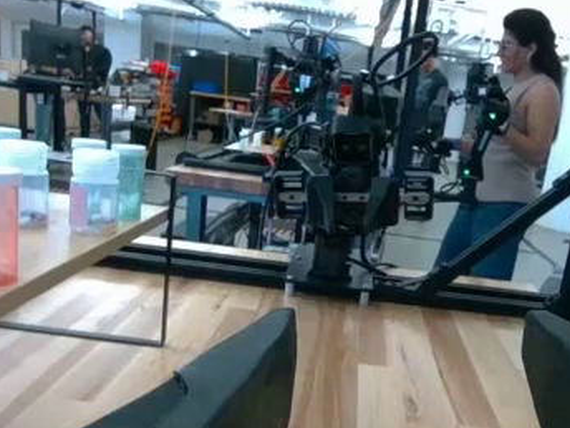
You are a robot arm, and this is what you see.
[request] Which sits closer to the camera, the spot at (78, 57) or the spot at (241, 370), in this frame?
[reply] The spot at (241, 370).
[request] Tell me the distance from the camera to the spot at (317, 332). Roughly is fine.
[reply] 0.6 meters.
[request] Estimate the camera's range to the spot at (110, 63). Roughly is fine.
[reply] 4.7 meters.
